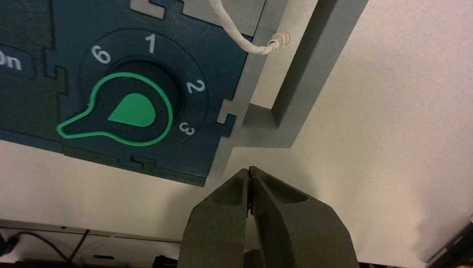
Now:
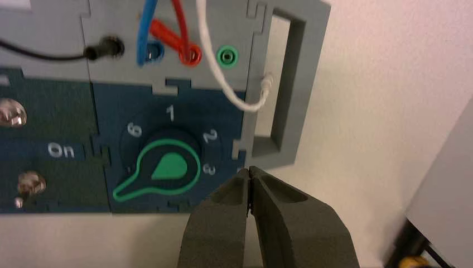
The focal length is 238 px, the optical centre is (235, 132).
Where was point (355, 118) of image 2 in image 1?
[441, 99]
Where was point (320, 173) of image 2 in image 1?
[382, 159]
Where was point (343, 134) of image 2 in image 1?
[422, 117]
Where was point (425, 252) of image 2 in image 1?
out of view
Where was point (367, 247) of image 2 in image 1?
[414, 245]
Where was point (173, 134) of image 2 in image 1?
moved
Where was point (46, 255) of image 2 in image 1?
[83, 207]
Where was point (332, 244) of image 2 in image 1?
on the gripper
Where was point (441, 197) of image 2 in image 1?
out of view
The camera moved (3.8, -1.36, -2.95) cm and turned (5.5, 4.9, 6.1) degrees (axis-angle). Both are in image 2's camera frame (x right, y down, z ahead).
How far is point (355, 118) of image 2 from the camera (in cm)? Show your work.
Match in image 1: (441, 99)
Lens distortion: small
With the camera's turn undone = (441, 99) rotated by (-5.5, -4.9, -6.1) degrees = (403, 104)
Disparity in x = 403 − 355 = 48 px
Pixels from centre = 403 − 235 = 168 px
Depth = (focal length × move right − pixels from centre × move ahead) / disparity = (238 × 3.8 − 168 × (-2.95)) / 48 = (904.4 − (-495.6)) / 48 = 1400 / 48 = 29.2 cm
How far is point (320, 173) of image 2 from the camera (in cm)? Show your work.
Match in image 1: (382, 159)
Lens distortion: small
With the camera's turn undone = (382, 159) rotated by (-5.5, -4.9, -6.1) degrees = (360, 166)
Disparity in x = 360 − 320 = 40 px
Pixels from centre = 360 − 235 = 125 px
Depth = (focal length × move right − pixels from centre × move ahead) / disparity = (238 × 3.8 − 125 × (-2.95)) / 40 = (904.4 − (-368.75)) / 40 = 1273.15 / 40 = 31.8 cm
